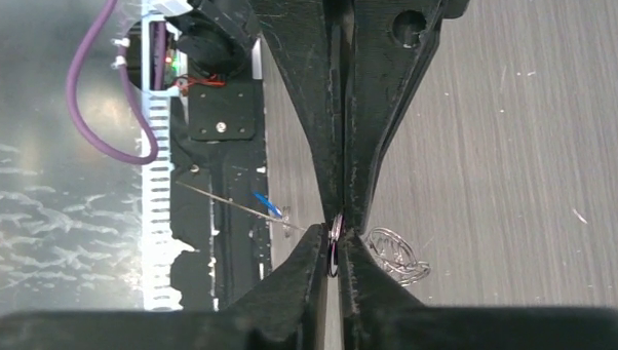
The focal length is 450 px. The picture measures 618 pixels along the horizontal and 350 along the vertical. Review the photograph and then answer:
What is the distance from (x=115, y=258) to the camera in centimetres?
45.9

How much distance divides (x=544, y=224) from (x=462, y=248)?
0.362 ft

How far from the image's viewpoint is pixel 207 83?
487mm

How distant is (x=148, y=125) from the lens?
1.573 feet

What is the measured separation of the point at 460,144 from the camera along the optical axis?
516 millimetres

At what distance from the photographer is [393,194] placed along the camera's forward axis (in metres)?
0.499

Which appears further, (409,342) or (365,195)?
(365,195)

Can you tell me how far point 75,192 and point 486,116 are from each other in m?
0.463

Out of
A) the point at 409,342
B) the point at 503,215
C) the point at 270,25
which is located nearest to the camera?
the point at 409,342

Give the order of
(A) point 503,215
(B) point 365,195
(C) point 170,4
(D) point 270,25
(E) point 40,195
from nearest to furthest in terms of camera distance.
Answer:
(D) point 270,25
(B) point 365,195
(C) point 170,4
(E) point 40,195
(A) point 503,215

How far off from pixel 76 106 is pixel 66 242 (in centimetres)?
13.6

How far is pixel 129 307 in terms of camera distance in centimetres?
45.2

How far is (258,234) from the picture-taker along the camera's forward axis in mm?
478

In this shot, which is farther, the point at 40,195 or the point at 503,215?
the point at 503,215

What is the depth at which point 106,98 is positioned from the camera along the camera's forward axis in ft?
1.591

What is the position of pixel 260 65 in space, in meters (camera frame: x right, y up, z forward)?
(-0.054, 0.124, 0.507)

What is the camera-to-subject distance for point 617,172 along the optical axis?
1.743 ft

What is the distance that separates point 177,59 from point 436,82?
0.981 feet

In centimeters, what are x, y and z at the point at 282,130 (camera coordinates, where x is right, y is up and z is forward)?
(-2.8, 4.9, 49.8)

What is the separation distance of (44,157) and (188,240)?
167 mm

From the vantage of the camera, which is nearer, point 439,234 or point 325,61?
point 325,61

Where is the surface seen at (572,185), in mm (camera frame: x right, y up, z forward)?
(324, -12, 522)

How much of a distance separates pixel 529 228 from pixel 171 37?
46.5cm
